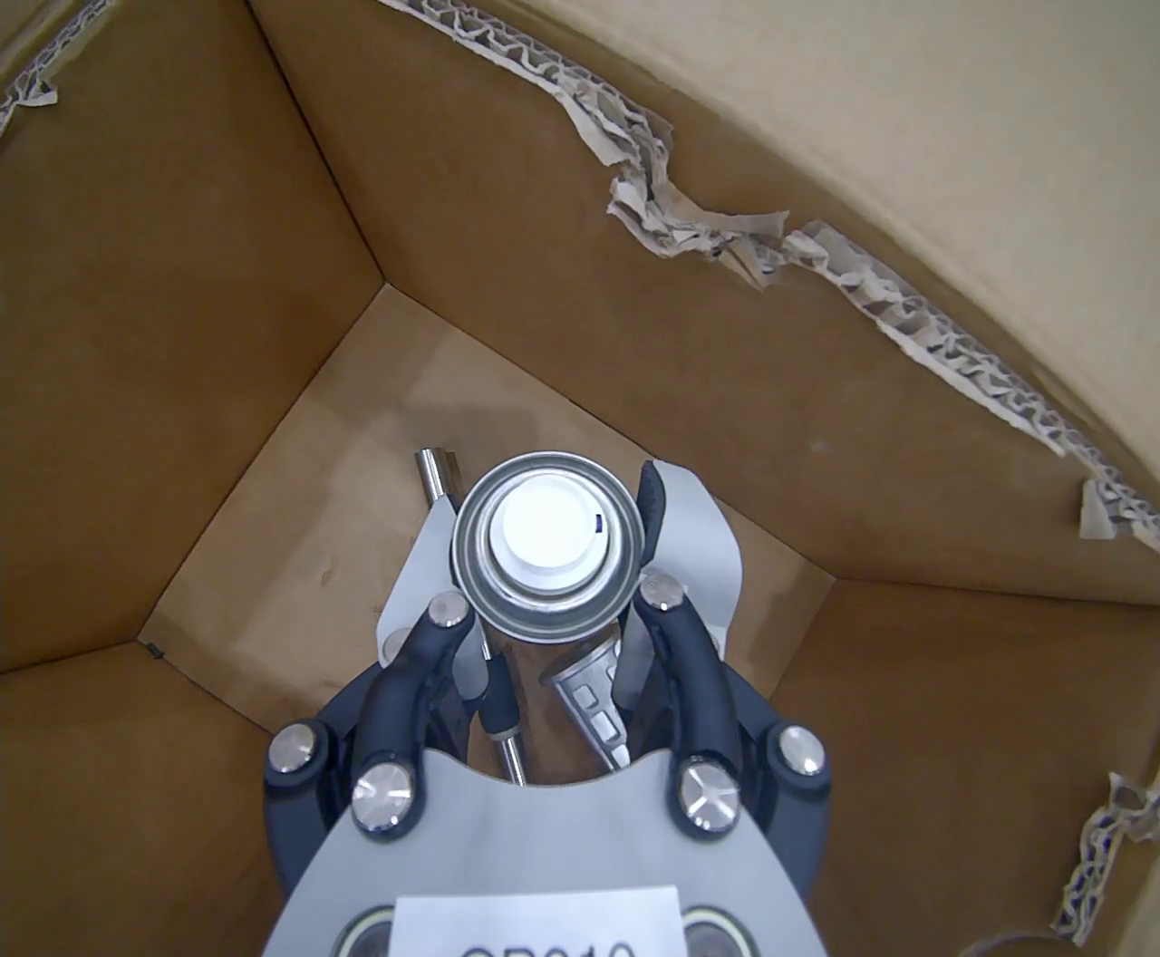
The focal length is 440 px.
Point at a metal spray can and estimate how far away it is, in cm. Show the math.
Position in the image: (548, 581)
Opposite edges: (537, 643), (558, 452)
Apparent size = sqrt((558 - 537)^2 + (643 - 452)^2) = 192 px
Physical size ≈ 4.5 cm
Depth = focal length * physical size / apparent size = 440 * 4.5 / 192 = 10.3 cm
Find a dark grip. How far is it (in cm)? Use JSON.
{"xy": [498, 703], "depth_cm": 19.5}
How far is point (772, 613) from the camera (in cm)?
22.6
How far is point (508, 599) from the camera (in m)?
0.103
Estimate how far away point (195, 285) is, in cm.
13.3
